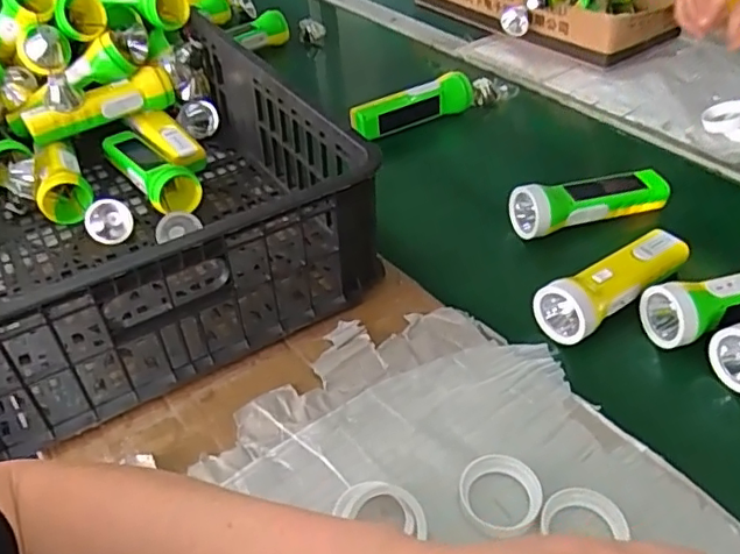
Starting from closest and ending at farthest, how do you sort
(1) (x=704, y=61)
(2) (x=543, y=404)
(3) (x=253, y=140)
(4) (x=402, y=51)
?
(2) (x=543, y=404)
(3) (x=253, y=140)
(1) (x=704, y=61)
(4) (x=402, y=51)

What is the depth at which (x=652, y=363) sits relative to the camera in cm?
54.5

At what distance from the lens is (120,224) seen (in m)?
0.639

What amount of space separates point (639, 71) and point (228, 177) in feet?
1.741

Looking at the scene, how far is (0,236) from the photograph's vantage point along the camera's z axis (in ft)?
2.048

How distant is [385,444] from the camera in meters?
0.477

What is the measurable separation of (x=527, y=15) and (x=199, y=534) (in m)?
0.764

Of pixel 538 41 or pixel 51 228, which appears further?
pixel 538 41

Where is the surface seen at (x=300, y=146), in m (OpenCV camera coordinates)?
(-0.066, -0.123, 0.617)

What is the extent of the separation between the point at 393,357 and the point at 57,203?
1.252ft

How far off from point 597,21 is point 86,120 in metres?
0.600

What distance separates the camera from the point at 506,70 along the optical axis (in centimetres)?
86.1

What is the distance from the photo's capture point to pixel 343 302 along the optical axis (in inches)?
22.51

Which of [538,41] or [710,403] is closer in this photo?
[710,403]

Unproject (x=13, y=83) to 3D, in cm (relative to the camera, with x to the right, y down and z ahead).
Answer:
(-36.1, -19.6, 66.4)

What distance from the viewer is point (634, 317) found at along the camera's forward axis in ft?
1.803

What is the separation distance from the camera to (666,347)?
0.520 m

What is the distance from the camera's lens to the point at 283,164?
685mm

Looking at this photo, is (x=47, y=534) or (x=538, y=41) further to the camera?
(x=538, y=41)

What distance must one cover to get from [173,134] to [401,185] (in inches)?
10.90

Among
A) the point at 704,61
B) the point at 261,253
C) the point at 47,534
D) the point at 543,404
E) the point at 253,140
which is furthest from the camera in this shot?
the point at 704,61

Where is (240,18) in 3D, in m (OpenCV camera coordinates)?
(-0.194, -0.389, 0.984)

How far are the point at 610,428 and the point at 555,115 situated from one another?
537 millimetres
